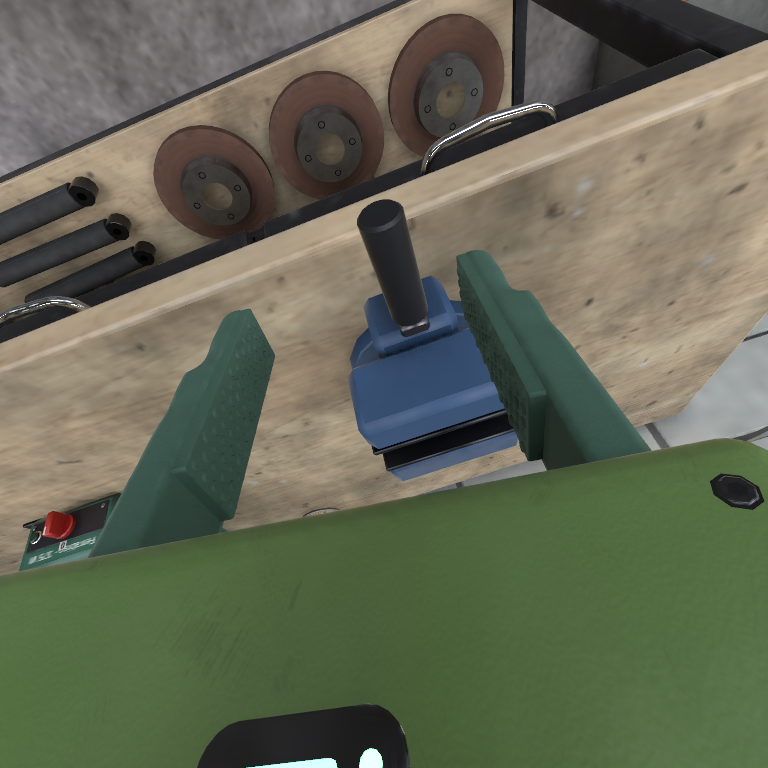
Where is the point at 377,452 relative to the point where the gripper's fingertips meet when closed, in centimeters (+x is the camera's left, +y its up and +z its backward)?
(-0.5, -7.8, -12.5)

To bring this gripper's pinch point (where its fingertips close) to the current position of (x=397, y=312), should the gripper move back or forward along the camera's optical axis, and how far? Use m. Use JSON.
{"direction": "forward", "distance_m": 0.070}

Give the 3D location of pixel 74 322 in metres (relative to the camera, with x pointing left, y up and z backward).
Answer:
(0.257, 0.051, -0.319)

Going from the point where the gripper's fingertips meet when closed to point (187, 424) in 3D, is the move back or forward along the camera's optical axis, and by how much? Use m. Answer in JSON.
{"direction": "back", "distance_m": 0.050}

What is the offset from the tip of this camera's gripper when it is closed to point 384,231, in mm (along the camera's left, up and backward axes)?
(-10, 35, -24)

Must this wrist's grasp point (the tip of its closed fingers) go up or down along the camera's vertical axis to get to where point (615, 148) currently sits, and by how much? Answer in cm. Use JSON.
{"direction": "up", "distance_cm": 13.7}

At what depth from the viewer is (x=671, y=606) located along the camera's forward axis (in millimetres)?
35

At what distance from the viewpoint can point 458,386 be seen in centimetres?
23.7

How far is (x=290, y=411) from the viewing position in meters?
0.455

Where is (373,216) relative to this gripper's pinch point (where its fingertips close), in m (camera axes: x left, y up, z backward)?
(-0.005, 0.044, -0.028)

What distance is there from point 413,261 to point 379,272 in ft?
0.058

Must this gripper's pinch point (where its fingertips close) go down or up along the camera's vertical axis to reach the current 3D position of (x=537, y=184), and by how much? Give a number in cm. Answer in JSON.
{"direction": "up", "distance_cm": 11.6}

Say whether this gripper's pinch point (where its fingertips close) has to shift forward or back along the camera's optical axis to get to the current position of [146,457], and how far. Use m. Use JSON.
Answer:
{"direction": "back", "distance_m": 0.056}

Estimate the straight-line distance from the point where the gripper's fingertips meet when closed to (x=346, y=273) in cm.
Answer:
17.9

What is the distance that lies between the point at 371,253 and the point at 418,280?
1.25 inches

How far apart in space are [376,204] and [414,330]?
0.244 ft

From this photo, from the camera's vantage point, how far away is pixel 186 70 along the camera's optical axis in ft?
2.806

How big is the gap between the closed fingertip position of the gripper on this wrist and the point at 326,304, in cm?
19.8

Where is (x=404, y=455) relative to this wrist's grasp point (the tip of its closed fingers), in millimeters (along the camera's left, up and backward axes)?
(-25, -86, -157)

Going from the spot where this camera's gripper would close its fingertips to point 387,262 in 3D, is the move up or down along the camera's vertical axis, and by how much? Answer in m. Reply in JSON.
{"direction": "up", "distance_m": 0.027}
